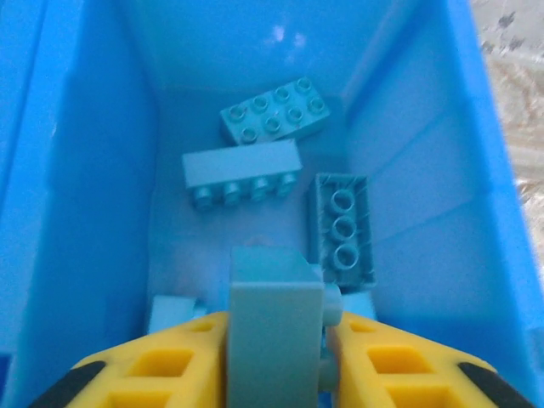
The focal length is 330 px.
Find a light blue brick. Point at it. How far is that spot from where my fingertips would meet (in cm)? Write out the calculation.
Where the fingertips would meet: at (280, 330), depth: about 9.3 cm
Light blue brick: at (270, 326), depth: about 6.6 cm
Forward = object depth - fingertip depth = 6.6 - 9.3 = -2.7 cm
Right of the fingertips: about -0.2 cm
Down from the fingertips: about -1.1 cm
Straight-line distance = sqrt(forward^2 + right^2 + down^2) = sqrt((-2.7)^2 + (-0.2)^2 + (-1.1)^2) = 2.9 cm
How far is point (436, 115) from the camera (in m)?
0.135
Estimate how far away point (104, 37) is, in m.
0.125
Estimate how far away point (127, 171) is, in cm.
15.3
